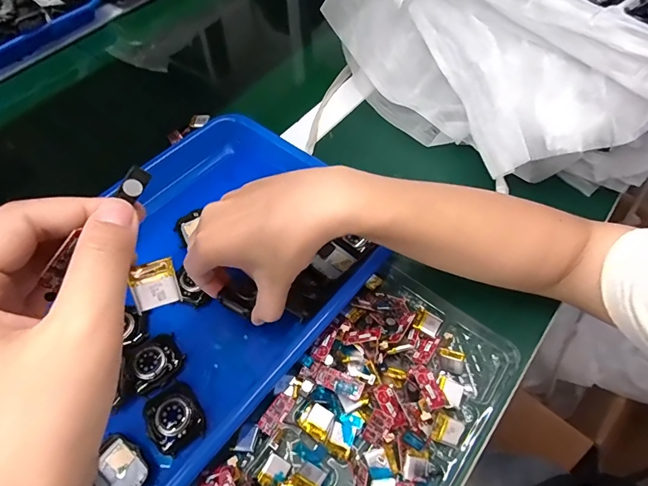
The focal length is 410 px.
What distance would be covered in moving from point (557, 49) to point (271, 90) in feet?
2.90

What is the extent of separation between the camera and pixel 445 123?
1.391 feet

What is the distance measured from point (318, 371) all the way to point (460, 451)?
0.369 ft

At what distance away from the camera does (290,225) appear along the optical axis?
0.25m

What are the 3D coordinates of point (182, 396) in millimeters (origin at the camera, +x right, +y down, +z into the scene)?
(-102, 111, 294)

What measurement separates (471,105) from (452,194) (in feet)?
0.47

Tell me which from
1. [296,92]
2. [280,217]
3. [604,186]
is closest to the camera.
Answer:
[280,217]

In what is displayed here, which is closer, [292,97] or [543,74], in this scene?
[543,74]

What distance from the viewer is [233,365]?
1.040 feet

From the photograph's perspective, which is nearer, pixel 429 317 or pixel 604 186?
pixel 429 317

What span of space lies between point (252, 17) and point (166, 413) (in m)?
1.71

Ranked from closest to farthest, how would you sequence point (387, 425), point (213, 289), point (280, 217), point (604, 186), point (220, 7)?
point (280, 217)
point (387, 425)
point (213, 289)
point (604, 186)
point (220, 7)

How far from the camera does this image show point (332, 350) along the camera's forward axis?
0.32m

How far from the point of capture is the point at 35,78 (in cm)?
62.3

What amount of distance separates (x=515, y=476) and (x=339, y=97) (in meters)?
0.47

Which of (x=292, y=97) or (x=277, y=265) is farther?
(x=292, y=97)

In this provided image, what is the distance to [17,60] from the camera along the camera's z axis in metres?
0.57

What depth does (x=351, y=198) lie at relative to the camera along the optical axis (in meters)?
0.26

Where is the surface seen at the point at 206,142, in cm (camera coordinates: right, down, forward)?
(-12.8, -10.9, 44.0)

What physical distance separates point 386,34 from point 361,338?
33.5 cm

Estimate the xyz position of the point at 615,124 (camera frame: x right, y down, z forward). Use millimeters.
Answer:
(234, -95, 337)

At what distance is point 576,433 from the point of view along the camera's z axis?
2.257 feet

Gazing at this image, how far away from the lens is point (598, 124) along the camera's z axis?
1.122ft
